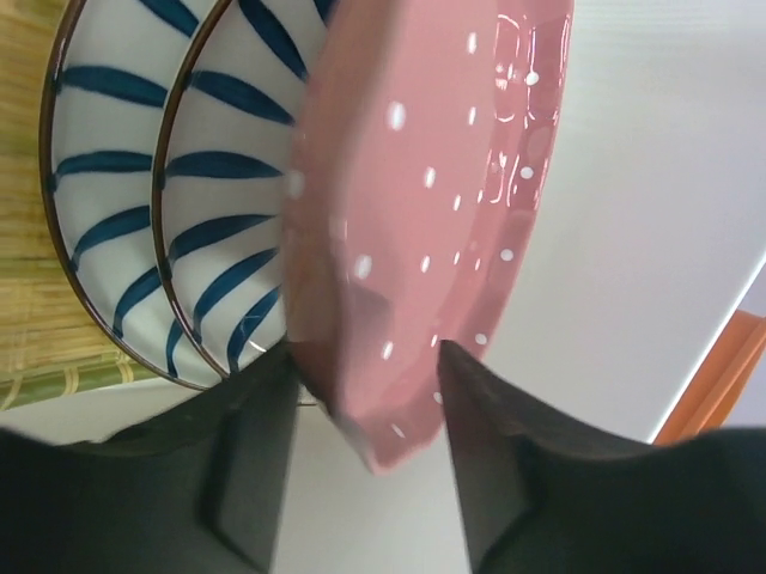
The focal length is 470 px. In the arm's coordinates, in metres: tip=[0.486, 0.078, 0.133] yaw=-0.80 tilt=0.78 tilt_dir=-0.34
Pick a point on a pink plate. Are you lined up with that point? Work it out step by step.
Pink plate: pixel (426, 130)
Spot straight below the gripper: (363, 343)
Error right in the picture ~ 0.046 m
Error up in the picture ~ 0.056 m
Picture right, in the arm's axes = (cos(yaw), sin(yaw)) = (cos(-0.80), sin(-0.80)) = (0.697, -0.717)
Picture up, in the arm's axes = (-sin(yaw), cos(yaw)) = (0.717, 0.697)
Move = error right * picture right + error up * picture up = 0.046 * (0.697, -0.717) + 0.056 * (0.717, 0.697) = (0.072, 0.006) m
Target = tip + move = (0.486, 0.078) + (0.072, 0.006) = (0.558, 0.084) m
Length of the move = sqrt(0.072**2 + 0.006**2) = 0.072 m
Lined up (within 0.02 m)? 0.072 >= 0.02, so no
